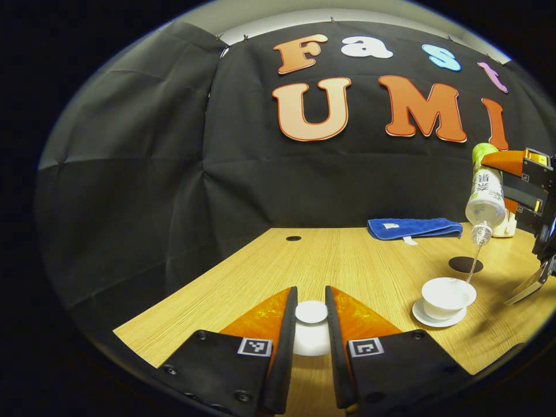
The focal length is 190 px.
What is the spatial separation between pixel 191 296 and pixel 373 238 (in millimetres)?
574

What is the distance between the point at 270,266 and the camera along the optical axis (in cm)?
43.7

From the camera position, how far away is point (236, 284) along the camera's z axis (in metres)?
0.349

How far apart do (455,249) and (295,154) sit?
0.658 m

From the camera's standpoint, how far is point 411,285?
0.259 metres

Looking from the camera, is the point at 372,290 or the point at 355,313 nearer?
the point at 355,313

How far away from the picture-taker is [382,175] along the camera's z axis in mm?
576

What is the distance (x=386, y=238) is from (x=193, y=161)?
0.765m

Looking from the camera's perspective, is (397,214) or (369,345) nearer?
(369,345)

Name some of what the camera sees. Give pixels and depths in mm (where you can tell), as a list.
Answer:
- open white teacup (447, 293)
- wooden table (344, 261): 427 mm
- folded blue cloth (413, 228): 518 mm
- white teacup lid (311, 338): 81 mm
- dark round coaster (466, 264)
- water bottle (485, 200)

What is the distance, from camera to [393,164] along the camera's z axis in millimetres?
549

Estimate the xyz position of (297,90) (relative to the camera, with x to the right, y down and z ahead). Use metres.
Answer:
(0.053, -0.524, 0.581)

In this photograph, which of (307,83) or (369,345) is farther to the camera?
(307,83)

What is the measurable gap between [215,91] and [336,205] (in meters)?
0.778

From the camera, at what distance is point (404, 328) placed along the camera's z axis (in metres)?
0.156

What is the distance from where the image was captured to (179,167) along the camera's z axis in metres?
0.582

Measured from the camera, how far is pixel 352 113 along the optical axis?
546 millimetres

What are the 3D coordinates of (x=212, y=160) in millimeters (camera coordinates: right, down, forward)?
(-274, -218, 701)
